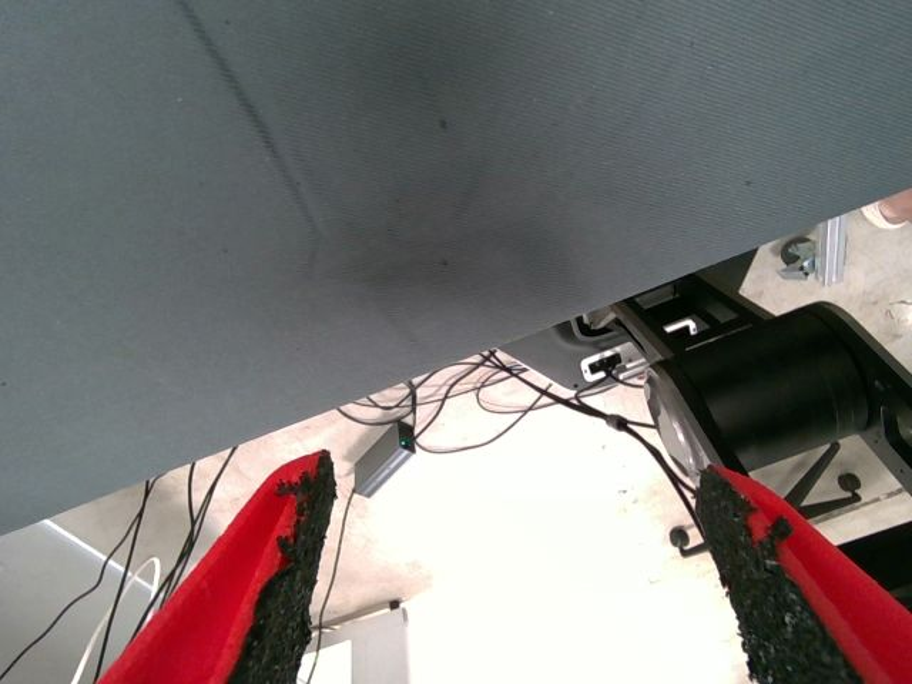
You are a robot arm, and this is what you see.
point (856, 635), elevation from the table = 142 mm.
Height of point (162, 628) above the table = 130 mm.
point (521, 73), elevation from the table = 0 mm.
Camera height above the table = 164 mm.
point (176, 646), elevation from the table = 132 mm.
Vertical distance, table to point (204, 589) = 125 mm.
